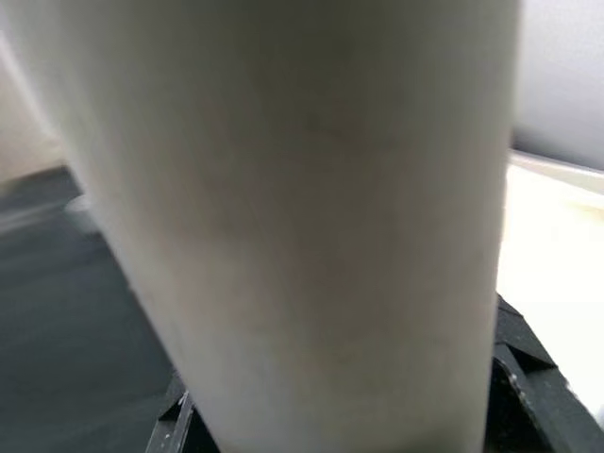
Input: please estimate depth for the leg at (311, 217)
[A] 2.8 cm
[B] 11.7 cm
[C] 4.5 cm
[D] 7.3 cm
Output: [C]
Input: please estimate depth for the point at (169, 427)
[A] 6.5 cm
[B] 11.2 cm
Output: [A]
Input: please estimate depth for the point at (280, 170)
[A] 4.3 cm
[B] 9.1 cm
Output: [A]
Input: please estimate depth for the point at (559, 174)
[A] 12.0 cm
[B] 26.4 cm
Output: [B]
